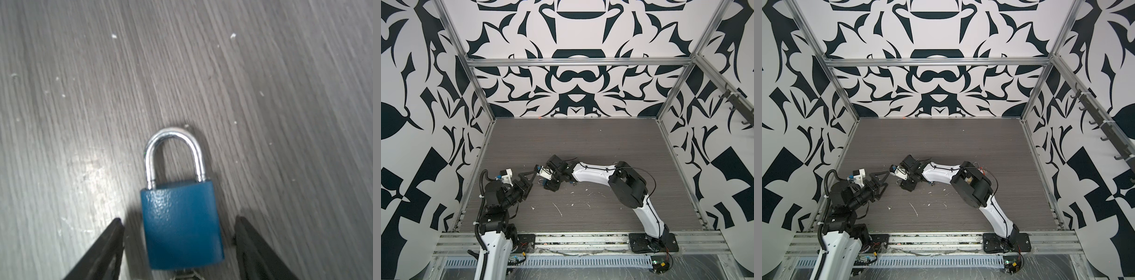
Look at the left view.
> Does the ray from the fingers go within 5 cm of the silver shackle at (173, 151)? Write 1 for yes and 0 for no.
1
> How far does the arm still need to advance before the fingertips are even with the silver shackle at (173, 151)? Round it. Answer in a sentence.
The silver shackle at (173, 151) lies ahead of the gripper tips, along the gripper axis, by 1 in.
